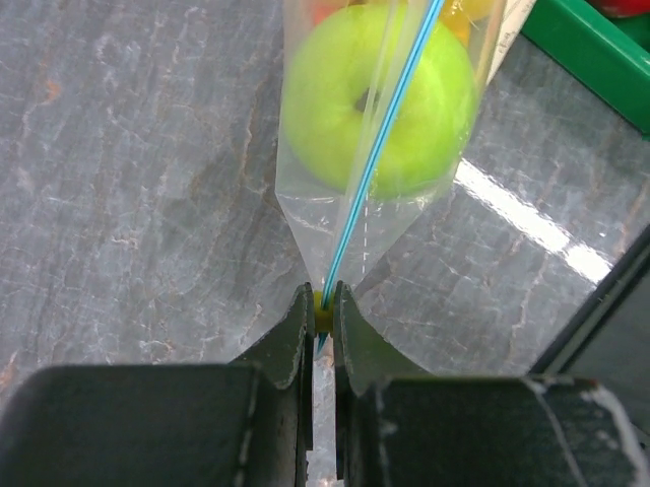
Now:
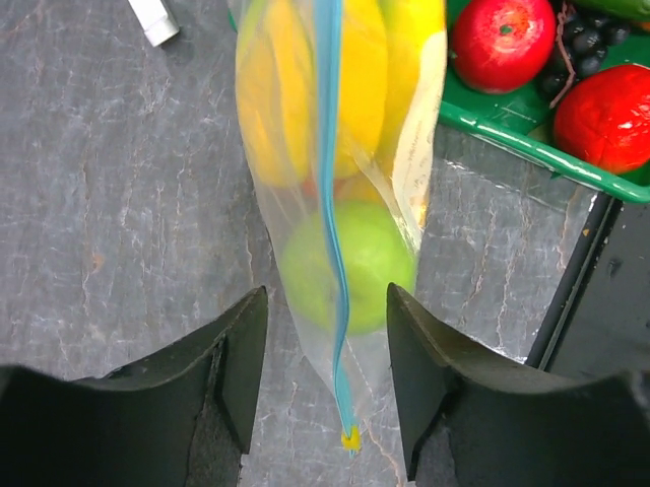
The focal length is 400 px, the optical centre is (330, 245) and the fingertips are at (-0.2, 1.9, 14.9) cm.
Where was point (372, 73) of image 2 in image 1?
out of view
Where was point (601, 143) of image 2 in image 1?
out of view
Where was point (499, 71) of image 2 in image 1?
out of view
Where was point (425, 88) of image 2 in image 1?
out of view
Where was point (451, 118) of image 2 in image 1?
[567, 9]
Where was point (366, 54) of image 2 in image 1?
out of view
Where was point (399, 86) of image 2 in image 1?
out of view
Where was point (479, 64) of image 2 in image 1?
out of view
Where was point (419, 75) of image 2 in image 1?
out of view
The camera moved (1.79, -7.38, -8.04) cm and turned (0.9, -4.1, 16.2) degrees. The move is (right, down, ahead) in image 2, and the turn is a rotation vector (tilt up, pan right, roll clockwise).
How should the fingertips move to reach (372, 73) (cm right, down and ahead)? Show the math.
In image 1: out of view, so can't triangulate
Depth ≈ 16.1 cm
Right of the camera = (x − centre x) × depth / focal length = (372 − 330) × 16.1 / 400 = 1.7 cm
Down from the camera = (y − centre y) × depth / focal length = (73 − 245) × 16.1 / 400 = -6.9 cm
From the fingertips = (right, down, depth) − fingertips = (1.7, -6.9, 16.1) − (-0.2, 1.9, 14.9) = (1.9, -8.8, 1.2) cm
Between the fingers? no
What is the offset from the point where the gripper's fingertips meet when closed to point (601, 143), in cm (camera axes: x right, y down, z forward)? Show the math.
In image 1: out of view, so can't triangulate
Depth ≈ 28.6 cm
Right of the camera ≈ 19.7 cm
Down from the camera ≈ -7.4 cm
From the fingertips = (right, down, depth) − fingertips = (19.7, -7.4, 28.6) − (-0.2, 1.9, 14.9) = (19.9, -9.3, 13.7) cm
Between the fingers? no
